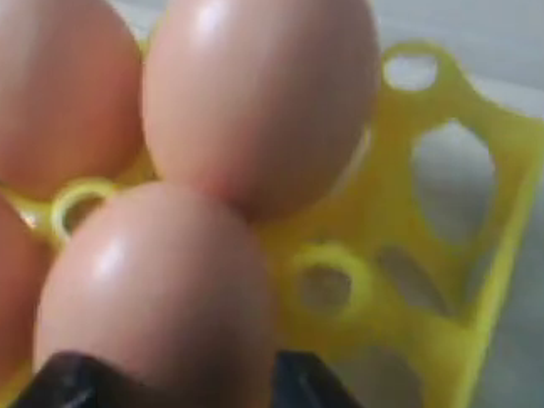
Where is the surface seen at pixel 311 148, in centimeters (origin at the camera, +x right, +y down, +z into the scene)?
(0.6, -0.9, 13.2)

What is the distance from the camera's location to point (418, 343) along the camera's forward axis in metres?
0.153

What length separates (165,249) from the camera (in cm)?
11.5

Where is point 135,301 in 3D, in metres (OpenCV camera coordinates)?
(-0.019, 0.013, 0.112)

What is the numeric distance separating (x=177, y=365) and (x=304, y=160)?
0.040 metres

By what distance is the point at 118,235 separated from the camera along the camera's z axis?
0.118 m

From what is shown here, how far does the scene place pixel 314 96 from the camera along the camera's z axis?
127 millimetres

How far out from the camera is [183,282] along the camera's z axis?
4.45 inches

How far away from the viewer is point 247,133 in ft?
0.416

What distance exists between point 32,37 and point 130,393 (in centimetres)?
7.5

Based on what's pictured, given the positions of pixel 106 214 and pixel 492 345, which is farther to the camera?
pixel 492 345

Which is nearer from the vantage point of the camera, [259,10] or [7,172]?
[259,10]

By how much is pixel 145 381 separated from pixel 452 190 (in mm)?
105

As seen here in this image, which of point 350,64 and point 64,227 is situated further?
point 64,227

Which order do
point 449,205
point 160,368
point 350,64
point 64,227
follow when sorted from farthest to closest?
point 449,205 > point 64,227 > point 350,64 > point 160,368

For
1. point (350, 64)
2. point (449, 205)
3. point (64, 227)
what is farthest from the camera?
point (449, 205)

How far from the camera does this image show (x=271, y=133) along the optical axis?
0.417 feet

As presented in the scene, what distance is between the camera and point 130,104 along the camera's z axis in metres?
0.166

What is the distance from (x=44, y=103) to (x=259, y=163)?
0.050m

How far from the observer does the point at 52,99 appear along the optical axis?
0.507ft

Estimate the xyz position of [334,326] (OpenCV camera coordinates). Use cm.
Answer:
(1.1, 2.1, 14.6)
